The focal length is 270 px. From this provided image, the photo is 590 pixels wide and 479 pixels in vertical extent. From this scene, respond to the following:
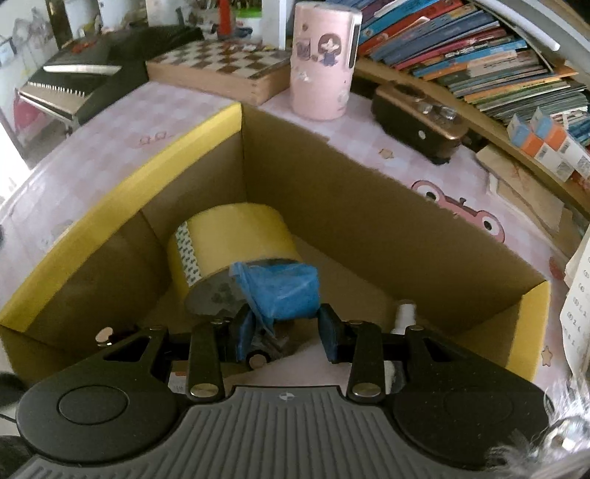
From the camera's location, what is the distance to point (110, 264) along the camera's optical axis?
0.149 metres

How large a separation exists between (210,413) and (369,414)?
3.3 centimetres

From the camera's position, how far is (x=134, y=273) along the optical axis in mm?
175

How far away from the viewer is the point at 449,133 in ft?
0.934

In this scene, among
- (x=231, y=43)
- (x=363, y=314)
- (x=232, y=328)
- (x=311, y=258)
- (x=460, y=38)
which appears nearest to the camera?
(x=232, y=328)

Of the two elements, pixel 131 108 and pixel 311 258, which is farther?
pixel 131 108

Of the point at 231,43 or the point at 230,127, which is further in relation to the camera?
the point at 231,43

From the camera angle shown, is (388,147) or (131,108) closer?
(388,147)

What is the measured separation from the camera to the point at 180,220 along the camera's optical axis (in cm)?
19.1

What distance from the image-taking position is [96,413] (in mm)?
40

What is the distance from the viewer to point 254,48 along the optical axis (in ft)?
1.352

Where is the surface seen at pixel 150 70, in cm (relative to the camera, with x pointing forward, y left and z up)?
(42.1, 27.0, 34.8)

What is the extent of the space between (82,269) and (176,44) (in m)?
0.576

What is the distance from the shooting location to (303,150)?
0.546 ft

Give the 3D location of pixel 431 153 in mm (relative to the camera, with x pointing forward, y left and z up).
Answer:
(313, -194, 121)

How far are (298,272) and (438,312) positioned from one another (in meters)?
0.127

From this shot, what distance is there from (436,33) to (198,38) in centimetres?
51.0

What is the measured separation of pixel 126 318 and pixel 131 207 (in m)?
0.100

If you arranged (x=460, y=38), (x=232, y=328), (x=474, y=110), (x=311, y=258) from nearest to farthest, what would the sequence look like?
(x=232, y=328) → (x=311, y=258) → (x=460, y=38) → (x=474, y=110)

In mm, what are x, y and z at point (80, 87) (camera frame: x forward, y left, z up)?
(442, 492, 378)

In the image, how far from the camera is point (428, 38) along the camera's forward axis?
324mm

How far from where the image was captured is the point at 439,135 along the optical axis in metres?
0.290

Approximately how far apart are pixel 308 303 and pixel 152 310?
0.147 m
